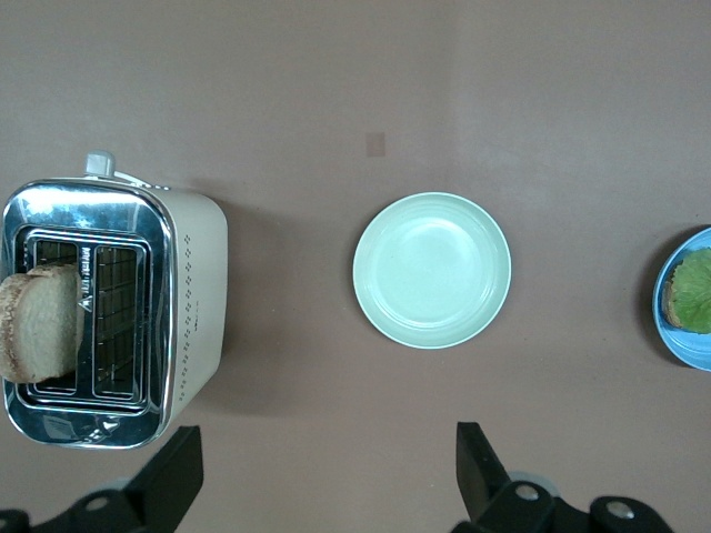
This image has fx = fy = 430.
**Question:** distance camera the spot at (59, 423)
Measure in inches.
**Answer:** Looks like 15.6 in.

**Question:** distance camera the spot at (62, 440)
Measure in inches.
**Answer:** Looks like 15.7 in.

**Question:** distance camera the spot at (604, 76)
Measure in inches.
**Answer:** Looks like 21.1 in.

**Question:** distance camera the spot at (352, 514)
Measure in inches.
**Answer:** Looks like 24.1 in.

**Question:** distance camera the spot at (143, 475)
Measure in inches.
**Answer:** Looks like 4.6 in.

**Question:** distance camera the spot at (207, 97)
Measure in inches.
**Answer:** Looks like 21.0 in.

